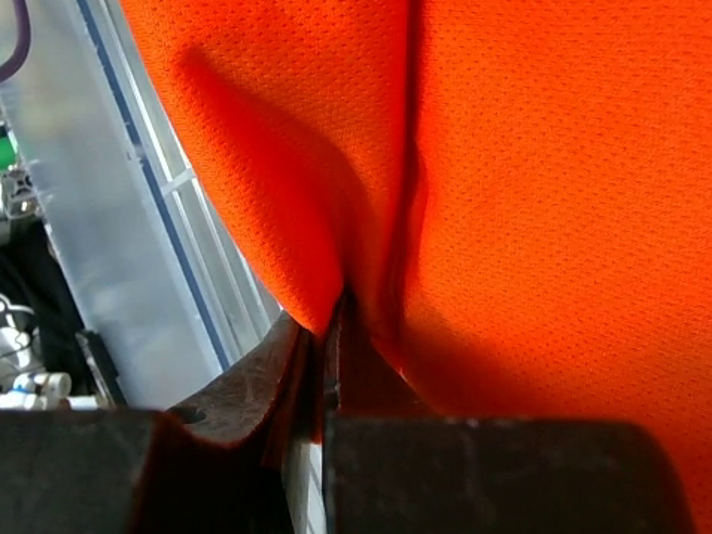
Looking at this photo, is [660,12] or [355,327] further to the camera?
[355,327]

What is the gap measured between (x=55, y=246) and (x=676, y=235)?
738mm

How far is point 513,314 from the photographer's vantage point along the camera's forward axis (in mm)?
110

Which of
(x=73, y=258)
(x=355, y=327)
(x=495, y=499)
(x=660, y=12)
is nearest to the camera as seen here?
(x=495, y=499)

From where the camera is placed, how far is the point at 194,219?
251 mm

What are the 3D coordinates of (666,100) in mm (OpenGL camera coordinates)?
(41, 22, -77)

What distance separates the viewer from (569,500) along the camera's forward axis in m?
0.032

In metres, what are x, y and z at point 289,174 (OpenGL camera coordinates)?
(-0.013, 0.018, -0.110)

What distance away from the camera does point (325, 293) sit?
0.402 feet

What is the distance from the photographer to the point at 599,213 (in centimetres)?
9.1

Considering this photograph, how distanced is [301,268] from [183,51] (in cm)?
4.6

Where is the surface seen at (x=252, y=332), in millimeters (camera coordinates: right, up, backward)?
(-43, -27, -244)

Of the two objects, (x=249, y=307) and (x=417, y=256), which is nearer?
(x=417, y=256)

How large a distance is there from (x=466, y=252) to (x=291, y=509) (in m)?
0.062

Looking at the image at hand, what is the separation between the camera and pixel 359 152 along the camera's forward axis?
110 millimetres

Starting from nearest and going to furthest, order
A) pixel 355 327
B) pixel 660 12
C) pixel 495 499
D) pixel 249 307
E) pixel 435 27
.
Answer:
pixel 495 499 < pixel 660 12 < pixel 435 27 < pixel 355 327 < pixel 249 307

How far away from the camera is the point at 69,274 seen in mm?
677

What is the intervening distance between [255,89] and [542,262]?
0.058 metres

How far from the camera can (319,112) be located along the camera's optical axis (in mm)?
105

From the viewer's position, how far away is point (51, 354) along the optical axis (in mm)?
946

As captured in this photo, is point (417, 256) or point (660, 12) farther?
point (417, 256)

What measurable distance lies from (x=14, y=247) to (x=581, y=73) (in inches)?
42.11
